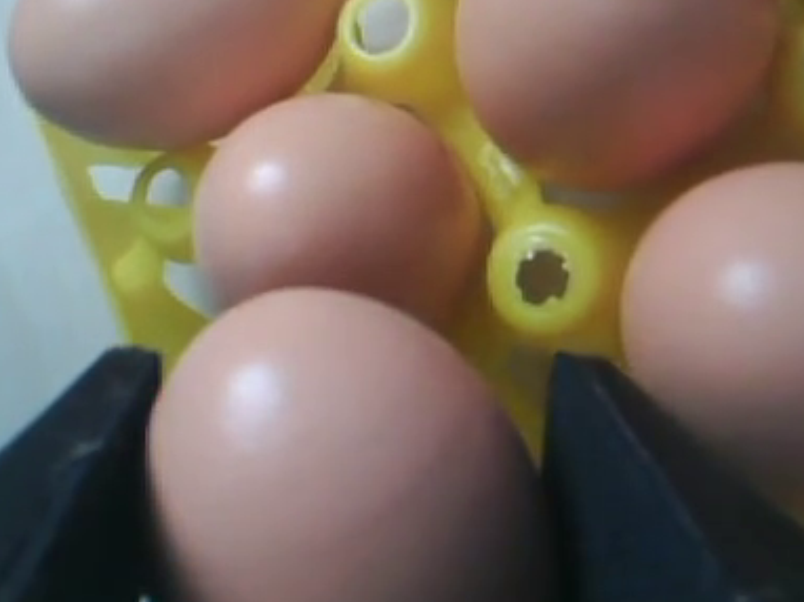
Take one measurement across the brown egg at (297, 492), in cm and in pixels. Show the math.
Physical size ≈ 3.8 cm
Endpoints: (150, 492), (539, 492)
Apparent size = 539 - 150 = 389 px
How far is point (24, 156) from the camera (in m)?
0.256
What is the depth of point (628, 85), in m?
0.130
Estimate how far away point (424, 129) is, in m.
0.153
